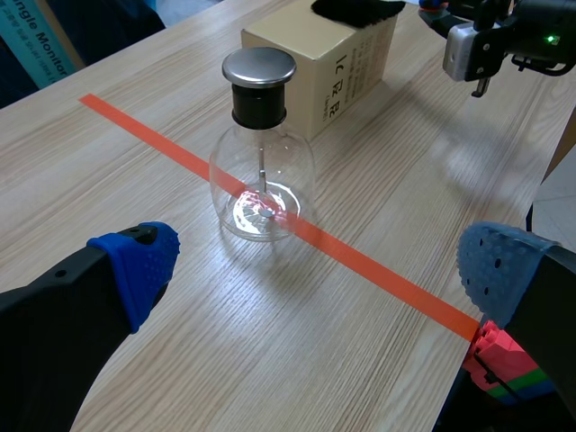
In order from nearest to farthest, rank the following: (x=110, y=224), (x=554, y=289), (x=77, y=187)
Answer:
(x=554, y=289) → (x=110, y=224) → (x=77, y=187)

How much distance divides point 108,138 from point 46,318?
0.403 meters

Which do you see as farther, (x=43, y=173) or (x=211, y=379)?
(x=43, y=173)

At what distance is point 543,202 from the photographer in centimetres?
131.7

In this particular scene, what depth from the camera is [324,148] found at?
16.05 inches

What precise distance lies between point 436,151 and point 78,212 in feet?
1.275

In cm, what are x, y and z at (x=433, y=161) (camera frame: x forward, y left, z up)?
(39.7, -16.0, 7.0)

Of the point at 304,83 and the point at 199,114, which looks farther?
the point at 199,114

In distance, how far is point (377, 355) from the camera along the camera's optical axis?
271 millimetres

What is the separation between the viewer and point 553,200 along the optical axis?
1325 millimetres

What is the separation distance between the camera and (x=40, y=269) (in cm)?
31.1

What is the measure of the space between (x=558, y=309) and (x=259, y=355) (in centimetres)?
22.6

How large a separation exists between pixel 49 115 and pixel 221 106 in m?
0.213

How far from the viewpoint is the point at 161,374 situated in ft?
0.857

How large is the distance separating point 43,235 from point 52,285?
1.063 ft

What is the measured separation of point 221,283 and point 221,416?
104 mm

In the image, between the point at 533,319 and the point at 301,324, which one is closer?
the point at 533,319

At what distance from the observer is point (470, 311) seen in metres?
0.293

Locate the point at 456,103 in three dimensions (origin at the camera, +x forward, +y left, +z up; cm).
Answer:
(46.0, -21.7, 15.7)

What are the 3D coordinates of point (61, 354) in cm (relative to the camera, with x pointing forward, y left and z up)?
(7.0, 4.6, -2.6)

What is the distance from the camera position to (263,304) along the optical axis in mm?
295

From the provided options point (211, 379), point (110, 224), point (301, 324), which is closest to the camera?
point (211, 379)

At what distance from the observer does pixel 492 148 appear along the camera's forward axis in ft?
1.348
